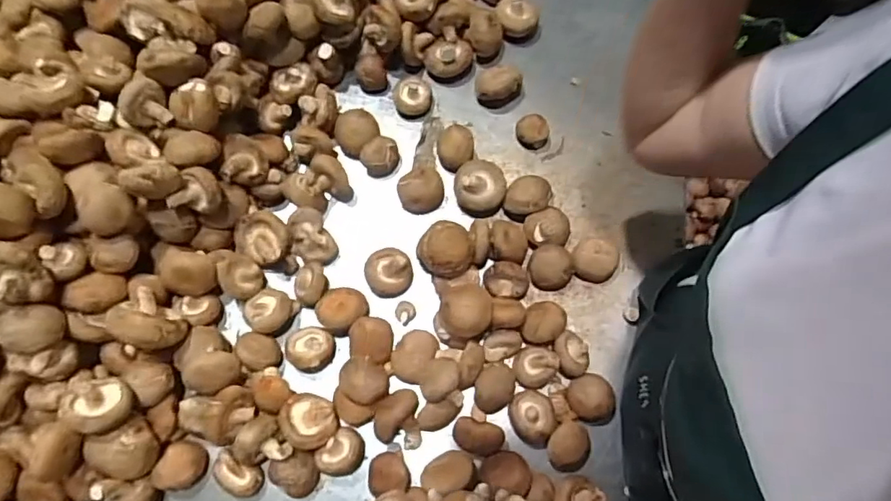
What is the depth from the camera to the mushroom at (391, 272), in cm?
56.7
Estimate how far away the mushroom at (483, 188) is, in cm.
59.0
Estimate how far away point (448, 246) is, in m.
0.525
